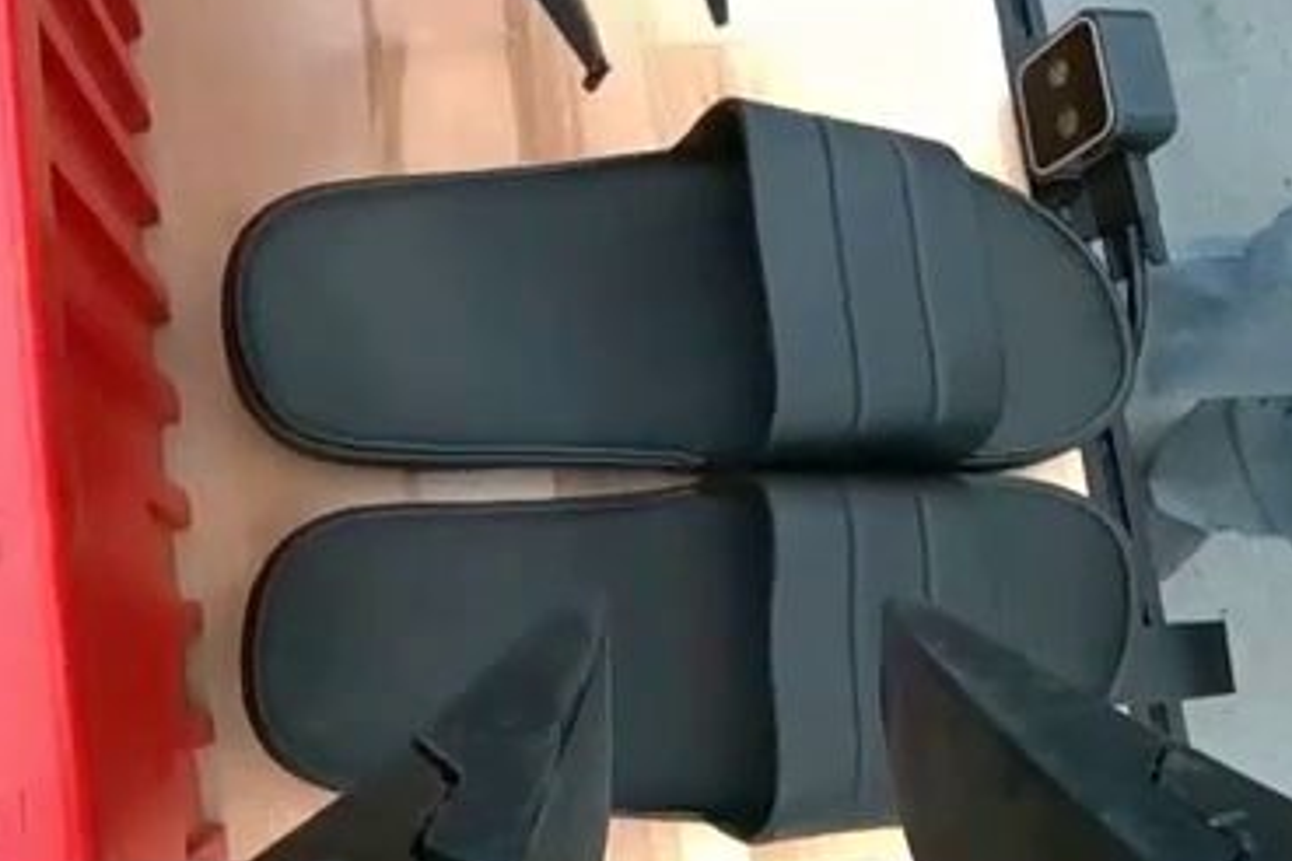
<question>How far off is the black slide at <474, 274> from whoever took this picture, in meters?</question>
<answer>0.341 m from the camera.</answer>
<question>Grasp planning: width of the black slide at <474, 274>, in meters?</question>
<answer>About 0.101 m.</answer>
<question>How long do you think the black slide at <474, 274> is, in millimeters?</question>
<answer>I'd say 282 mm.</answer>
